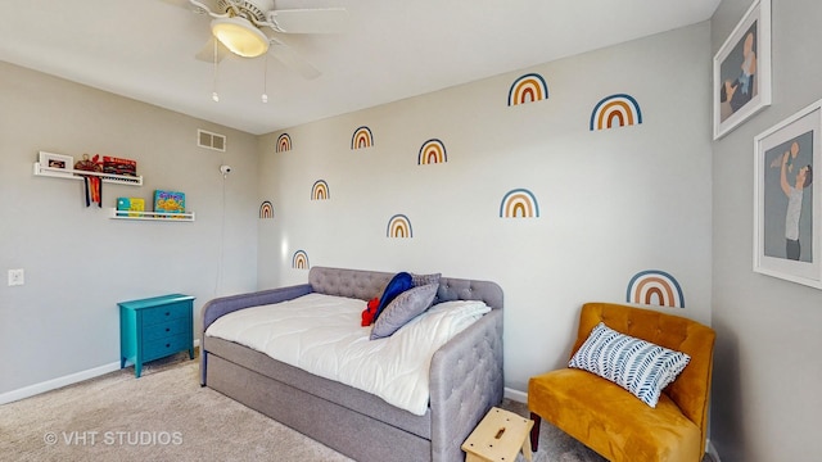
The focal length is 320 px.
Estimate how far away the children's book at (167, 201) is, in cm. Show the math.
Edges: (153, 201), (185, 201)
Physical size ≈ 33.3 cm
Size in pixels = 185 − 153 = 32 px
Distance = focal length × physical size / size in pixels = 320 × 33.3 / 32 = 333.0 cm
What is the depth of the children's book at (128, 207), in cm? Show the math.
Edges: (115, 207), (145, 207)
Physical size ≈ 27.3 cm
Size in pixels = 145 − 115 = 30 px
Distance = focal length × physical size / size in pixels = 320 × 27.3 / 30 = 291.2 cm
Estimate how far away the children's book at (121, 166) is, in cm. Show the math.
Edges: (102, 164), (137, 168)
Physical size ≈ 32.1 cm
Size in pixels = √((137 − 102)² + (168 − 164)²) = 35 px
Distance = focal length × physical size / size in pixels = 320 × 32.1 / 35 = 293.5 cm
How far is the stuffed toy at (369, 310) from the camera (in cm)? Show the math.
Edges: (373, 297), (365, 326)
Physical size ≈ 22.9 cm
Size in pixels = √((373 − 365)² + (326 − 297)²) = 30 px
Distance = focal length × physical size / size in pixels = 320 × 22.9 / 30 = 244.3 cm
